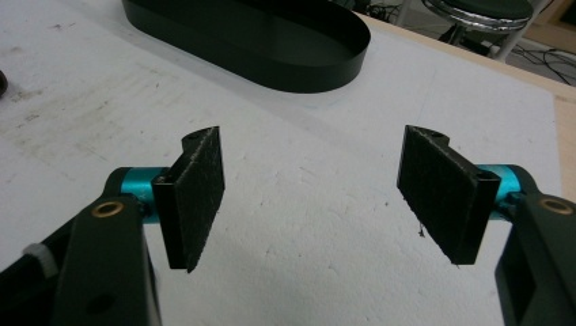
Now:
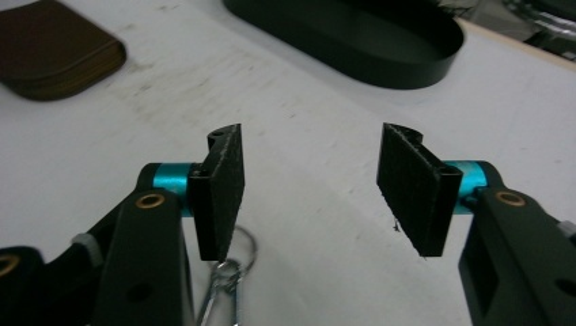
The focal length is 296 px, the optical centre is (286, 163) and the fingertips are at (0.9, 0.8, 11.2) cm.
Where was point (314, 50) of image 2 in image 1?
[224, 61]
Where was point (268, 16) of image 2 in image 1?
[172, 30]
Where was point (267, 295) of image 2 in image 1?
out of view
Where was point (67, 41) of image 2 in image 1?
out of view
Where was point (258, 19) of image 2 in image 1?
[164, 33]
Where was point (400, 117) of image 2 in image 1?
[313, 121]
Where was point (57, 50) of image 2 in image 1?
out of view
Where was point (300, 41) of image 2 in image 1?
[209, 53]
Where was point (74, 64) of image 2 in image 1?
out of view
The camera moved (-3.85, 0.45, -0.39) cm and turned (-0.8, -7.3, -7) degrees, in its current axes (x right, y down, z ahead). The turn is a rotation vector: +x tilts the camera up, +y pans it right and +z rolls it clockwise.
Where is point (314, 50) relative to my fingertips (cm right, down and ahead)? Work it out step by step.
Match in image 1: (224, 61)
Lens distortion: small
With the camera's turn undone = (224, 61) rotated by (0.8, 7.3, 7) degrees = (275, 54)
Parallax in x = 275 - 314 = -39 px
Pixels from centre = 275 - 286 = -11 px
Depth = (focal length · move right - pixels from centre · move ahead) / parallax = (296 · (-3.85) - (-11) · (-0.39)) / (-39) = (-1139.6 - 4.29) / (-39) = -1143.89 / (-39) = 29.3 cm
Right of the camera = (x - centre x) · depth / focal length = (314 - 286) · 29.3 / 296 = 2.8 cm
Down from the camera = (y - centre y) · depth / focal length = (50 - 163) · 29.3 / 296 = -11.2 cm
Offset = (right, down, depth) - fingertips = (2.8, -11.2, 29.3) - (0.9, 0.8, 11.2) = (1.9, -12.0, 18.1) cm
Between the fingers? no
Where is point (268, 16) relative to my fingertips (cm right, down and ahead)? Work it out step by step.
Match in image 1: (172, 30)
Lens distortion: small
With the camera's turn undone = (172, 30) rotated by (0.8, 7.3, 7) degrees = (229, 20)
Parallax in x = 229 - 268 = -39 px
Pixels from centre = 229 - 286 = -57 px
Depth = (focal length · move right - pixels from centre · move ahead) / parallax = (296 · (-3.85) - (-57) · (-0.39)) / (-39) = (-1139.6 - 22.23) / (-39) = -1161.83 / (-39) = 29.8 cm
Right of the camera ≈ -1.9 cm
Down from the camera ≈ -15.0 cm
Offset = (right, down, depth) - fingertips = (-1.9, -15.0, 29.8) - (0.9, 0.8, 11.2) = (-2.8, -15.8, 18.6) cm
Between the fingers? no
